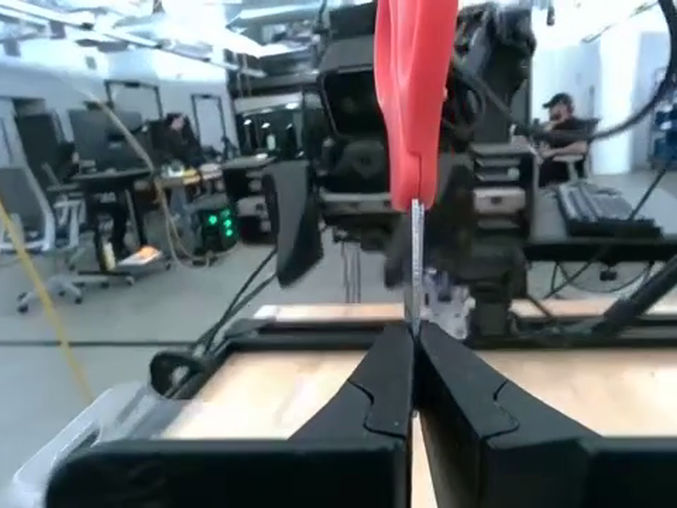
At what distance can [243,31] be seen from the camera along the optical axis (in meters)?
5.290

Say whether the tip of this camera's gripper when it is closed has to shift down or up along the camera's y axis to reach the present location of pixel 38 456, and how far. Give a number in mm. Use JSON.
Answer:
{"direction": "down", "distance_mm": 128}

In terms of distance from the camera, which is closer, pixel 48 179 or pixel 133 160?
pixel 48 179

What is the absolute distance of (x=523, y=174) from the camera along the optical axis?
0.250 m

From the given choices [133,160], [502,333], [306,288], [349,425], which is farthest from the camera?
[133,160]

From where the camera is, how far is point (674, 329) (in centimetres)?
55.4

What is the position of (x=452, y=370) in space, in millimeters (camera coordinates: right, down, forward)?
(20, 20, 77)

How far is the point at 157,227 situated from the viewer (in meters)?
4.498

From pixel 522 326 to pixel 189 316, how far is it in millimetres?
2913

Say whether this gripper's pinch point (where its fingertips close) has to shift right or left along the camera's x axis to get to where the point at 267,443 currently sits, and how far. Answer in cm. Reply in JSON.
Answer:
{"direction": "left", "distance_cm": 2.2}

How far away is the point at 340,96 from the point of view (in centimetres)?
25.1

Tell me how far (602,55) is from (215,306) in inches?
190.18

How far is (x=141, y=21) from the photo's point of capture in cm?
505.6

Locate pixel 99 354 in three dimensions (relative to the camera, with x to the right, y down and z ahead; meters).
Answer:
(-1.400, 0.594, 2.746)

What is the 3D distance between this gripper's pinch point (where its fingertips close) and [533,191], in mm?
182

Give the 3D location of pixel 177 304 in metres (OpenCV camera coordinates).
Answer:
(-1.208, 0.378, 3.498)

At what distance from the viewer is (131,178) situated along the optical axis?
4.012 m

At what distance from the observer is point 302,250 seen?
233 millimetres

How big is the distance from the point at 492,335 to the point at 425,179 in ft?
1.753

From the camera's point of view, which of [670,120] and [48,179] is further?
[670,120]

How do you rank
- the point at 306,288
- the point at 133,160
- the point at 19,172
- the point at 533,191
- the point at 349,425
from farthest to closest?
the point at 133,160 → the point at 19,172 → the point at 306,288 → the point at 533,191 → the point at 349,425

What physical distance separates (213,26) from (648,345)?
5.686 meters

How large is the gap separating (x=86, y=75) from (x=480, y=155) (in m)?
5.862

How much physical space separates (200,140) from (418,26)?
533.4 cm

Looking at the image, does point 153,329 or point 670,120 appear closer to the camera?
point 153,329

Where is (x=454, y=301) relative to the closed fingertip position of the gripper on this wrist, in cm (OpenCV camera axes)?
(16.2, 5.2, 58.0)

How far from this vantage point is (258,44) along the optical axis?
17.508ft
